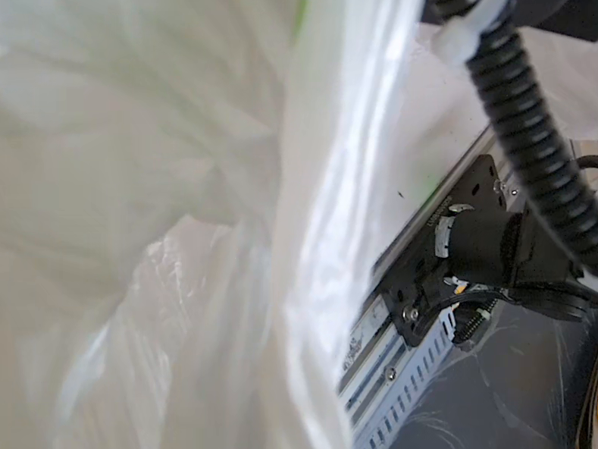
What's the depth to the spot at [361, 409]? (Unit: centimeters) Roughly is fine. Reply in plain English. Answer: The estimated depth of the spot at [361, 409] from the camera is 43 cm.
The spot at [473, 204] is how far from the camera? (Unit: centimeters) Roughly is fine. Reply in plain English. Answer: The depth of the spot at [473, 204] is 51 cm.
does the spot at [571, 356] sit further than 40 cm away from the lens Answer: Yes
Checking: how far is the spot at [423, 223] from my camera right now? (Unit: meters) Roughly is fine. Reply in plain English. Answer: In this image, the depth of the spot at [423, 223] is roughly 0.47 m.
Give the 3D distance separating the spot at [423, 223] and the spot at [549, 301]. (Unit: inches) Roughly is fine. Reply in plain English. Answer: Between the spot at [423, 223] and the spot at [549, 301], the distance is 4 in.
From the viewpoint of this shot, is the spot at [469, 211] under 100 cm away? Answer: Yes
